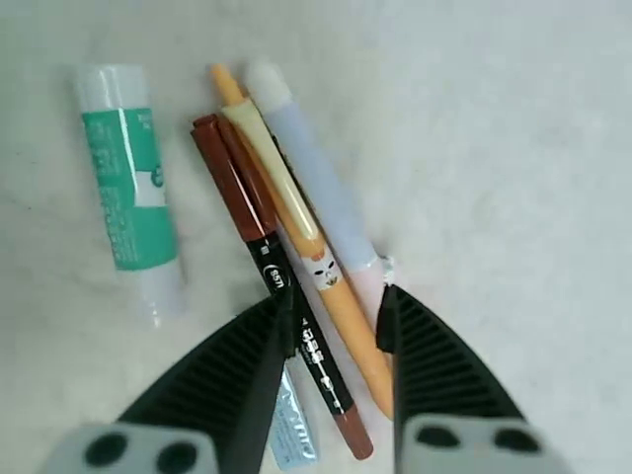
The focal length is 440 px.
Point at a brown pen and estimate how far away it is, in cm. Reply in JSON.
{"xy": [262, 262], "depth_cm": 15.4}
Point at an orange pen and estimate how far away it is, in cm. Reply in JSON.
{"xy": [301, 243], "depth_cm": 15.1}
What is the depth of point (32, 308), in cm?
16.4
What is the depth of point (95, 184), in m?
0.15
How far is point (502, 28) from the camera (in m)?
0.14
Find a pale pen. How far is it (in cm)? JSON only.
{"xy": [316, 193], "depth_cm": 15.5}
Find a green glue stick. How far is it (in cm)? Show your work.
Position in the image: (127, 189)
Edges: (107, 64), (157, 323)
Span in the image = √((157 − 107)² + (323 − 64)²) = 264 px
Real span ≈ 8.4 cm
Depth = focal length × real span ÷ span in the image = 440 × 8.4 ÷ 264 = 14.0 cm
